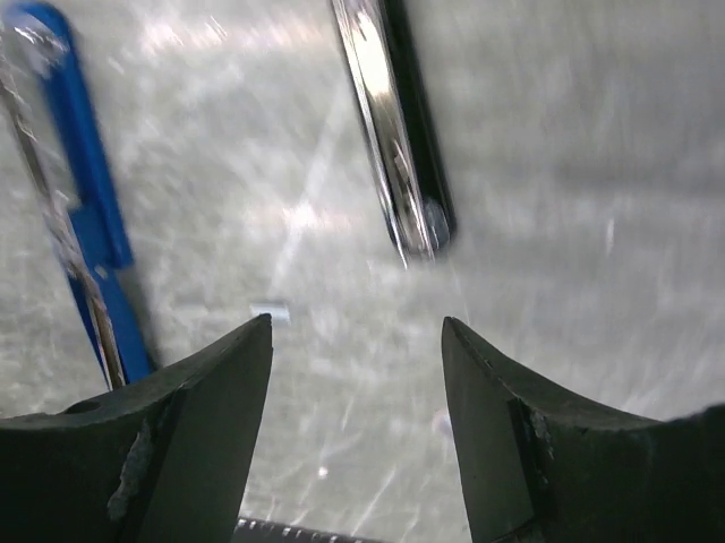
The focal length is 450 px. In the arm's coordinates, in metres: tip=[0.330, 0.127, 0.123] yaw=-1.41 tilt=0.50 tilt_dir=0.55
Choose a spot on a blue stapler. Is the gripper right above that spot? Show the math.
Blue stapler: pixel (47, 98)
Spot straight below the gripper: (403, 224)
Offset right in the image ≈ -0.192 m
Offset up in the image ≈ 0.066 m
Image right, in the arm's axes = (cos(yaw), sin(yaw)) = (cos(-1.41), sin(-1.41)) = (0.160, -0.987)
Image up, in the arm's axes = (-sin(yaw), cos(yaw)) = (0.987, 0.160)
Move = offset right × image right + offset up × image up = -0.192 × (0.160, -0.987) + 0.066 × (0.987, 0.160) = (0.034, 0.200) m
New position = tip + move = (0.330, 0.127) + (0.034, 0.200) = (0.364, 0.327) m
Length of the move = √(0.034² + 0.200²) = 0.203 m
Lined up (within 0.02 m)? 0.203 ≥ 0.02, so no
